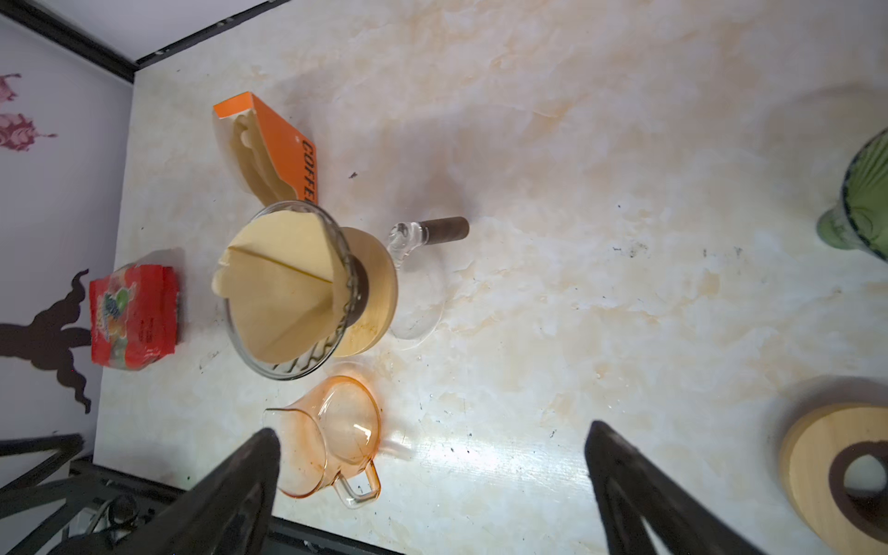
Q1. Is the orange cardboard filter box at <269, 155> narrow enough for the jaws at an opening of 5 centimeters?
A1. no

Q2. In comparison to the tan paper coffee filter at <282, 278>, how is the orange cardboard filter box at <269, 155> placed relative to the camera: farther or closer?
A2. farther

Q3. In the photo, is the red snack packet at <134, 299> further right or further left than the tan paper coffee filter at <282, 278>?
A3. left

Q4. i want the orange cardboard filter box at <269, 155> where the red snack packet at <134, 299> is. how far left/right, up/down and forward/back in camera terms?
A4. left: 27.3 centimeters, then down: 16.4 centimeters, then forward: 12.8 centimeters

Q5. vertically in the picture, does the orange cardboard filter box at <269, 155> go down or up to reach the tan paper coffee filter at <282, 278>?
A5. down

